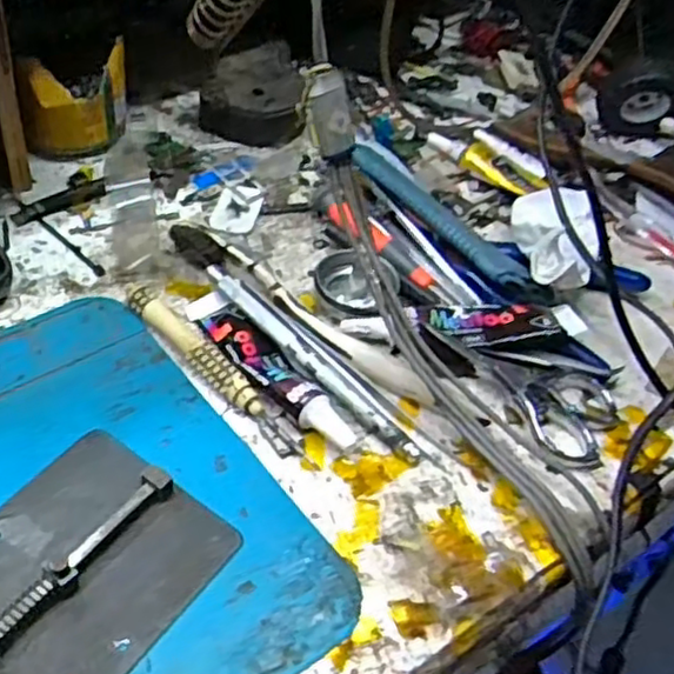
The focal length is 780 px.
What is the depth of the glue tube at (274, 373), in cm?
35.1
